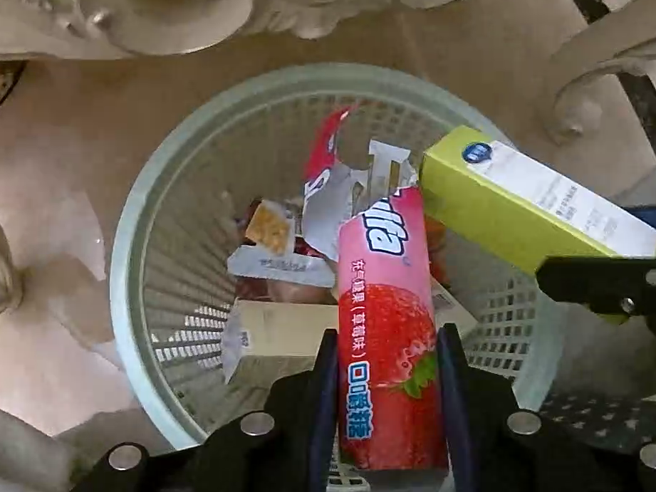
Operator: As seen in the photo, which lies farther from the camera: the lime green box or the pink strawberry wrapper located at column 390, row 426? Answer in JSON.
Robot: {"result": "lime green box"}
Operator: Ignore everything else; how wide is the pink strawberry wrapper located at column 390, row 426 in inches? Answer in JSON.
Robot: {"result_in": 1.0}
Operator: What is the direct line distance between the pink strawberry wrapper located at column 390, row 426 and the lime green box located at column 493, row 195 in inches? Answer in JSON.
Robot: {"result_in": 3.4}
